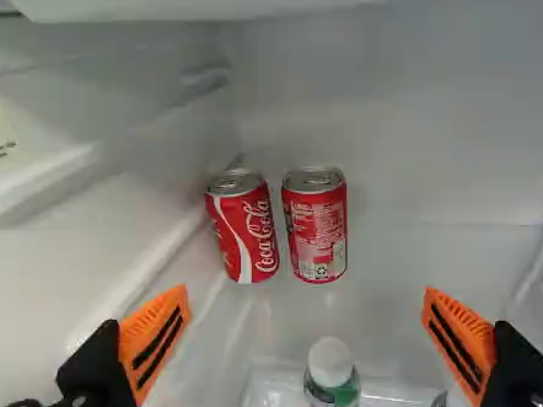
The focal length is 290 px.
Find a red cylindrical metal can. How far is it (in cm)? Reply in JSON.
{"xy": [313, 191], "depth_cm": 24.2}
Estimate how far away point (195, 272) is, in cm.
27.1
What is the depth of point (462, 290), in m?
0.42
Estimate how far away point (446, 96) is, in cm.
29.7
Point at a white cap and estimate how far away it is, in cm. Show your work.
Position in the image: (331, 365)
Edge pixels: (308, 362), (351, 362)
Apparent size = 351 - 308 = 43 px
True size ≈ 3.9 cm
Depth = focal length × true size / apparent size = 290 × 3.9 / 43 = 26.3 cm
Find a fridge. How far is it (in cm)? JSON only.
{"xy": [485, 74], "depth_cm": 28.1}
